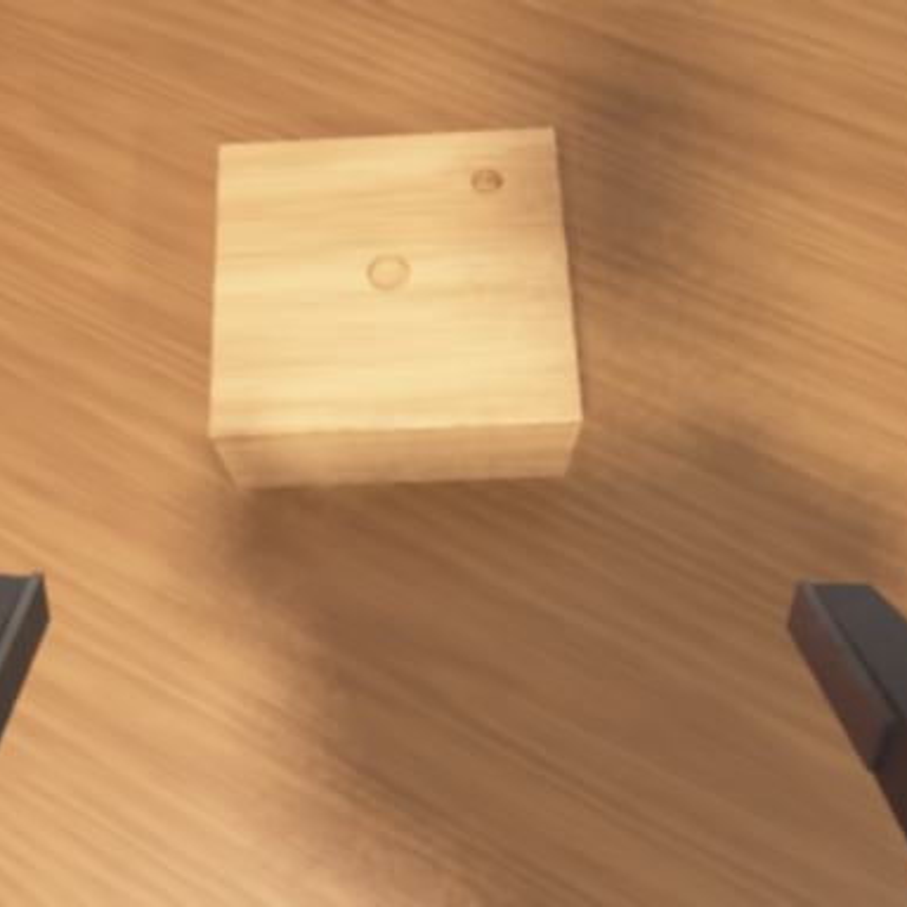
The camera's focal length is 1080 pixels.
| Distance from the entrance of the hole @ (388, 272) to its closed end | 0.4 centimeters |
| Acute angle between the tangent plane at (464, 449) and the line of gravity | 0° |
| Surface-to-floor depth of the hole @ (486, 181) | 0.6 centimeters |
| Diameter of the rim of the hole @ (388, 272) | 1.0 centimeters |
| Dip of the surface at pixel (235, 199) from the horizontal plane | 0° |
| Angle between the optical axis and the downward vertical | 21° |
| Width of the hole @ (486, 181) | 0.8 centimeters |
